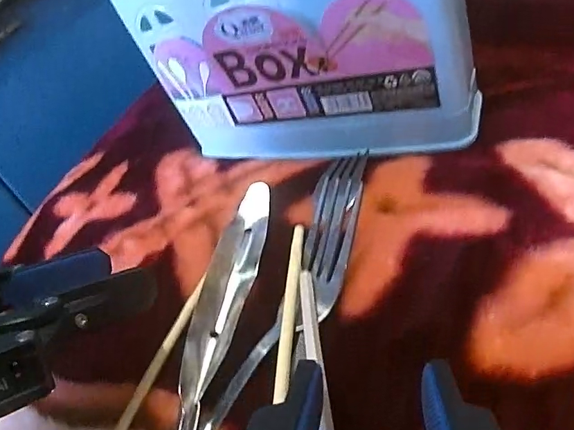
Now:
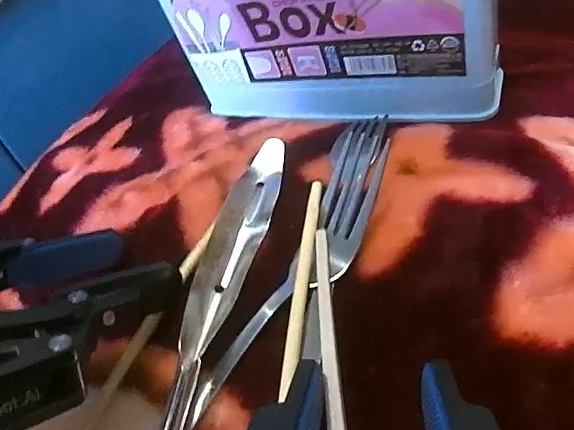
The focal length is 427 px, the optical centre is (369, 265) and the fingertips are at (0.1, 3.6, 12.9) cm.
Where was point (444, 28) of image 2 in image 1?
[413, 63]
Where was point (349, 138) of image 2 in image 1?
[330, 178]
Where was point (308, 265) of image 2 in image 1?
[293, 308]
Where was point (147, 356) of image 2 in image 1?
[153, 400]
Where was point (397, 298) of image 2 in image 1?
[378, 337]
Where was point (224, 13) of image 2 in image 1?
[203, 62]
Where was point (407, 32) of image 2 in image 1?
[378, 70]
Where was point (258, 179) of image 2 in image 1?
[245, 226]
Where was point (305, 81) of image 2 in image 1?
[286, 123]
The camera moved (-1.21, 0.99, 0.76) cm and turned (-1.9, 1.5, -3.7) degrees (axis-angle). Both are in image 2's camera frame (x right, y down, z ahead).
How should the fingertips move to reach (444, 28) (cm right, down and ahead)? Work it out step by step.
Same point in image 1: (413, 63)
Lens distortion: too large to triangulate
Estimated depth ~ 17.2 cm
Right of the camera ~ 3.4 cm
Down from the camera ~ -10.9 cm
Offset = (right, down, depth) - fingertips = (3.4, -10.9, 17.2) - (0.1, 3.6, 12.9) = (3.3, -14.5, 4.3) cm
Between the fingers? no
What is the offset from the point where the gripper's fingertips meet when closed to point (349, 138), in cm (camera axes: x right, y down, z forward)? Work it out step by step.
Same point in image 1: (330, 178)
Lens distortion: small
With the camera's turn undone = (330, 178) rotated by (1.9, -1.5, 3.7) degrees = (325, 160)
Disparity in x = 325 - 349 = -24 px
Pixels from centre = 325 - 369 = -44 px
Depth = (focal length * move right - pixels from centre * move ahead) / disparity = (427 * (-1.21) - (-44) * 0.76) / (-24) = (-516.67 - (-33.44)) / (-24) = -483.23 / (-24) = 20.1 cm
Right of the camera ~ -1.0 cm
Down from the camera ~ -6.2 cm
Offset = (right, down, depth) - fingertips = (-1.0, -6.2, 20.1) - (0.1, 3.6, 12.9) = (-1.1, -9.8, 7.2) cm
Between the fingers? no
